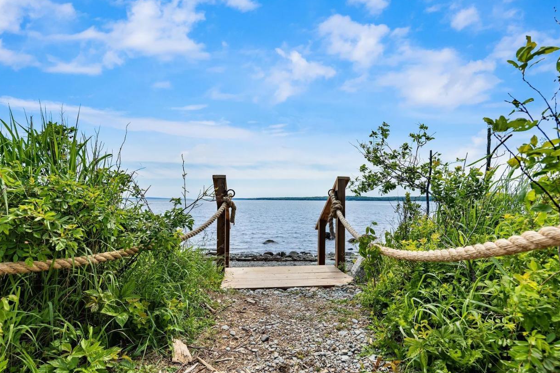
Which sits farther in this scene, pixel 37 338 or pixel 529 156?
pixel 37 338

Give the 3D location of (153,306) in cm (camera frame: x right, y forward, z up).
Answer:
(-116, 301, -111)

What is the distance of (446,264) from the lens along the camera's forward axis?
3075 mm

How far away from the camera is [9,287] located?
94.9 inches

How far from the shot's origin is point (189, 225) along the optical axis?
329cm

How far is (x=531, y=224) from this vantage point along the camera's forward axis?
8.54ft

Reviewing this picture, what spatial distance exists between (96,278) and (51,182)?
0.83 meters

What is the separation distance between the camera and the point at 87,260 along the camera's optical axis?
8.42 ft

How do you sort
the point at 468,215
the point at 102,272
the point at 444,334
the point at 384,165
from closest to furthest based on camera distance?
the point at 444,334, the point at 102,272, the point at 468,215, the point at 384,165

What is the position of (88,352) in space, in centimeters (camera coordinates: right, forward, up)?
(-134, 229, -116)

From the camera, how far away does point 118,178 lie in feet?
10.7

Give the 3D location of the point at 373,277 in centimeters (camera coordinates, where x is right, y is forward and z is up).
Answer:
(110, 387, -108)

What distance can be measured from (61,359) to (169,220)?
1.35 meters

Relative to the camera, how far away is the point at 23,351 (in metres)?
2.20

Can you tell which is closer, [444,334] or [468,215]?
[444,334]

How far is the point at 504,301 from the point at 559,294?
43cm

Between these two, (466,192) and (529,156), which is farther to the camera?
(466,192)

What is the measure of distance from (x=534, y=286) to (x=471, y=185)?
5.68ft

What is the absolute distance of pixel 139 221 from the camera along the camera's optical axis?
3.03 metres

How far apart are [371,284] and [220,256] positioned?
2.35 meters

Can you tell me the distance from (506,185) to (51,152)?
5040 mm

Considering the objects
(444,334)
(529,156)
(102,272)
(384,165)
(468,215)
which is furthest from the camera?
(384,165)

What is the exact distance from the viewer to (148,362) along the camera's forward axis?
8.74 feet
